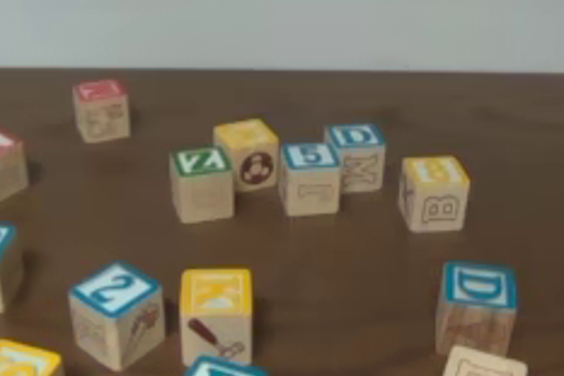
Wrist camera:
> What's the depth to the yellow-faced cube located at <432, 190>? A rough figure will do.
43 centimeters
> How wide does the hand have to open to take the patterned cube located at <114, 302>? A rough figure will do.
4 centimeters
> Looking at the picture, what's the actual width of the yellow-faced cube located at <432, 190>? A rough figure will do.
4 centimeters
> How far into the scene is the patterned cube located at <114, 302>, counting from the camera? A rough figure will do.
33 centimeters
